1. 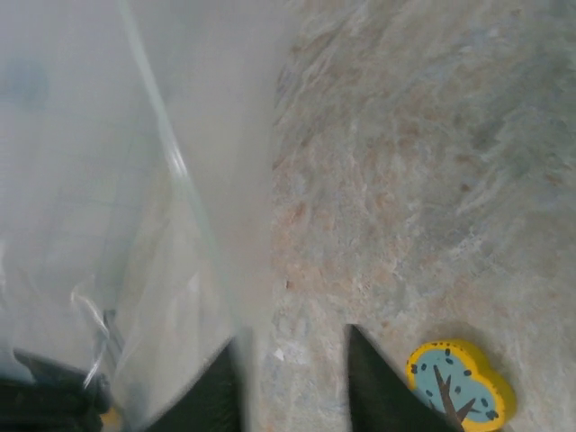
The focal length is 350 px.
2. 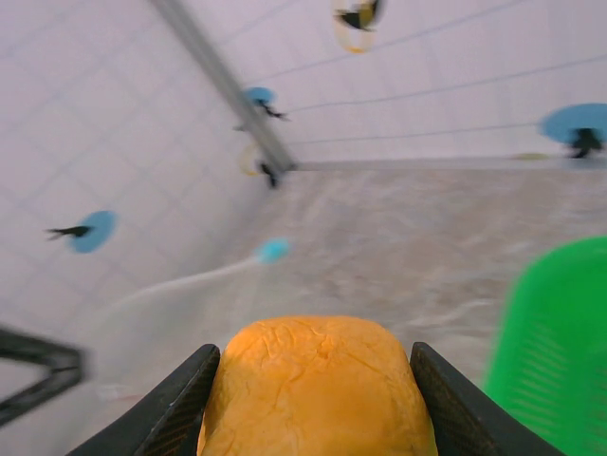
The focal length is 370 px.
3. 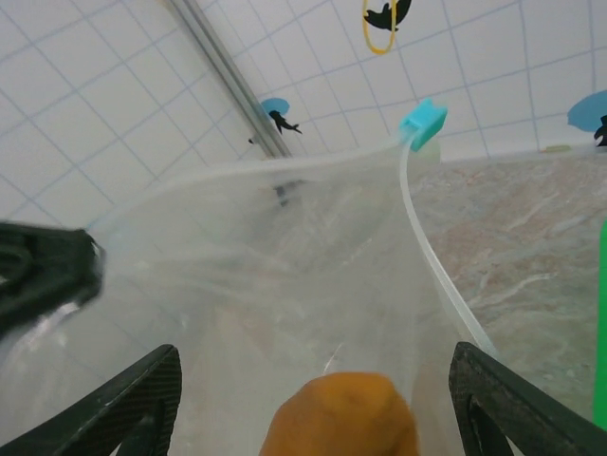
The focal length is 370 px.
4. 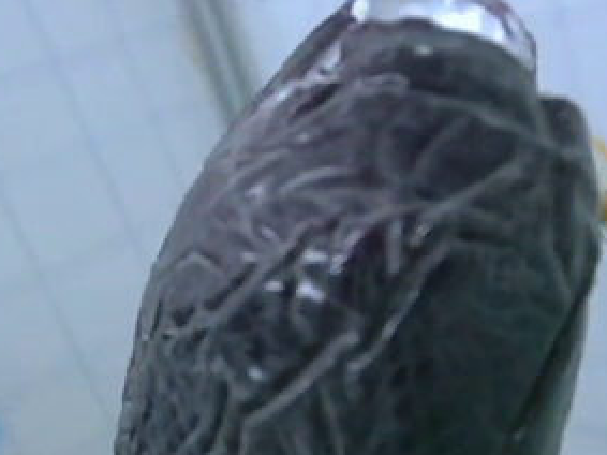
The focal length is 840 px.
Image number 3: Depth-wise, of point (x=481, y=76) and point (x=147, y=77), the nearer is point (x=481, y=76).
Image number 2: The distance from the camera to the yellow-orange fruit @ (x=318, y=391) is 75 mm.
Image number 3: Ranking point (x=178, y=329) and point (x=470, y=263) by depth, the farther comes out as point (x=178, y=329).
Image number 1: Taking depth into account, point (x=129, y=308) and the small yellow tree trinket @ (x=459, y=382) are 537 mm apart.
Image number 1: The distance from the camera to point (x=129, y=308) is 572 mm.
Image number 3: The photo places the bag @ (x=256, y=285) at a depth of 614 mm.
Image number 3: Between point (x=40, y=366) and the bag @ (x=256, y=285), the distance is 328 mm.
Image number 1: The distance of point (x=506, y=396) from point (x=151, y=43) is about 693 mm.
